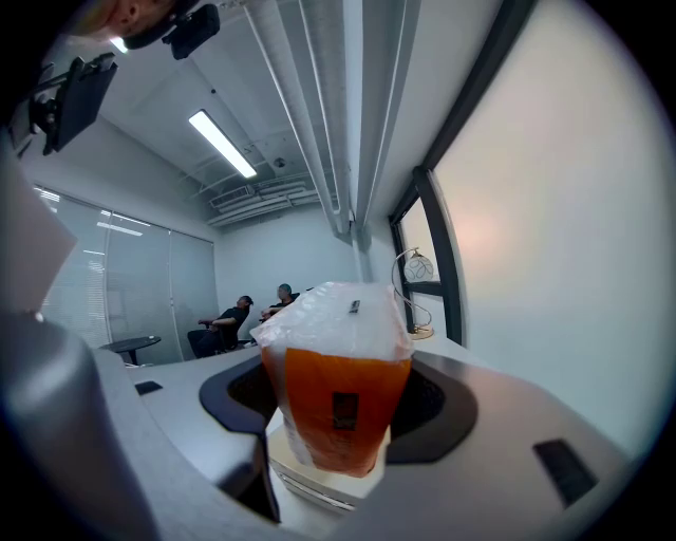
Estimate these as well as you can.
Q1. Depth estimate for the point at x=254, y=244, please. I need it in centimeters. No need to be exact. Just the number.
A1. 310

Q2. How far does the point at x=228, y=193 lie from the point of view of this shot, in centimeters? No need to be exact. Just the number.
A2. 247

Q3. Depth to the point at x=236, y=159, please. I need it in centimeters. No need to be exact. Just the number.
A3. 160

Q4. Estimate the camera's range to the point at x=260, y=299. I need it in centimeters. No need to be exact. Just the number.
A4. 298

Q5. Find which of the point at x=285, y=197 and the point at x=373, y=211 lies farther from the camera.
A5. point at x=285, y=197

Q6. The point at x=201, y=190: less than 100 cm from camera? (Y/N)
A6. N

